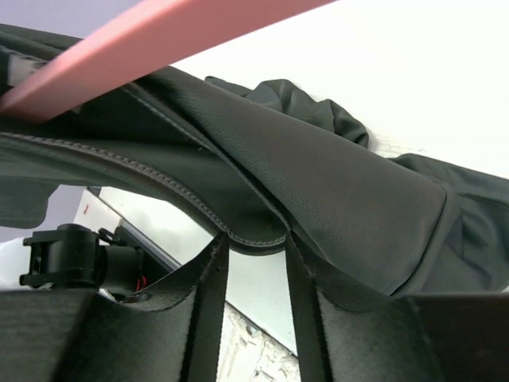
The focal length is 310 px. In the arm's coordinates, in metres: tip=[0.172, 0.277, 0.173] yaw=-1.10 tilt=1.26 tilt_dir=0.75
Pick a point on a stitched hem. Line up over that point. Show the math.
Stitched hem: at (254, 245)
Going straight down, the gripper lands at: (257, 233)
Offset right in the image ~ -0.003 m
Offset up in the image ~ -0.005 m
Image right, in the arm's axes = (cos(yaw), sin(yaw)) = (cos(-1.10), sin(-1.10)) = (0.454, -0.891)
Image up, in the arm's axes = (-sin(yaw), cos(yaw)) = (0.891, 0.454)
Move = offset right * image right + offset up * image up = -0.003 * (0.454, -0.891) + (-0.005) * (0.891, 0.454) = (-0.006, 0.000) m
Goal = tip + move = (0.172, 0.277) + (-0.006, 0.000) = (0.166, 0.277) m
Length of the move = sqrt((-0.006)**2 + 0.000**2) = 0.006 m
Lined up before the move (within 0.02 m)? 0.006 < 0.02, so yes
